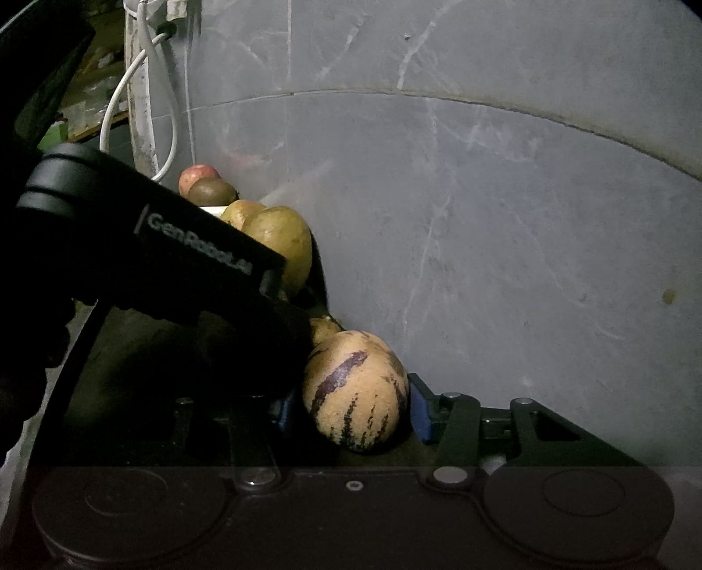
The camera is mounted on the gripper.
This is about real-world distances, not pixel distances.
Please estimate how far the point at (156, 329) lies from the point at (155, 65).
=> About 0.695 metres
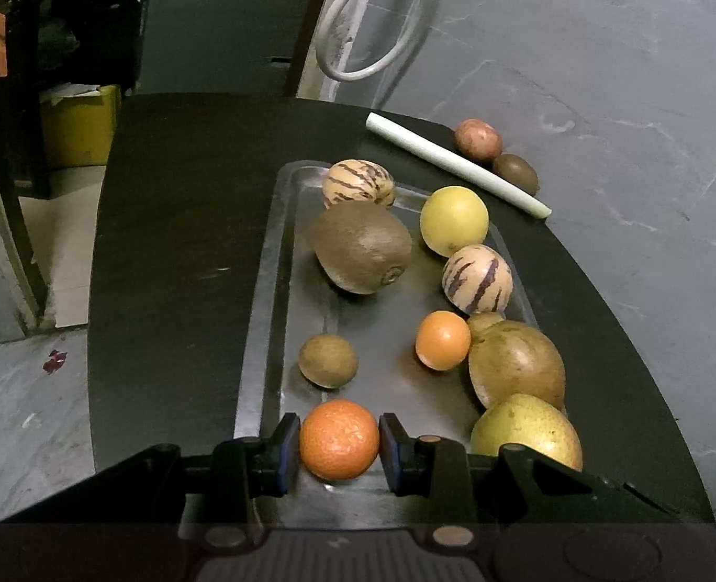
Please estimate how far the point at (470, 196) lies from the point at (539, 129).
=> About 0.263 metres
